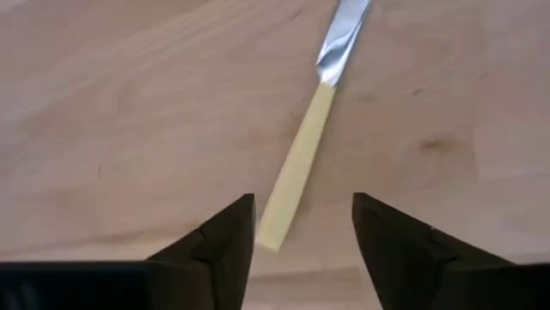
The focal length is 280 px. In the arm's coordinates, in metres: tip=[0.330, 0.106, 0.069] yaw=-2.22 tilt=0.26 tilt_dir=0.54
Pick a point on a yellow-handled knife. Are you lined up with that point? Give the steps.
Yellow-handled knife: pixel (298, 164)
Spot straight below the gripper: (321, 155)
Offset right in the picture ~ -0.013 m
Offset up in the picture ~ -0.004 m
Picture right, in the arm's axes = (cos(yaw), sin(yaw)) = (cos(-2.22), sin(-2.22)) = (-0.605, -0.797)
Picture up, in the arm's axes = (-sin(yaw), cos(yaw)) = (0.797, -0.605)
Move = offset right * picture right + offset up * picture up = -0.013 * (-0.605, -0.797) + (-0.004) * (0.797, -0.605) = (0.005, 0.013) m
Goal = tip + move = (0.330, 0.106) + (0.005, 0.013) = (0.335, 0.119) m
Length of the move = sqrt(0.005**2 + 0.013**2) = 0.014 m
Lined up (within 0.02 m)? 0.014 < 0.02, so yes
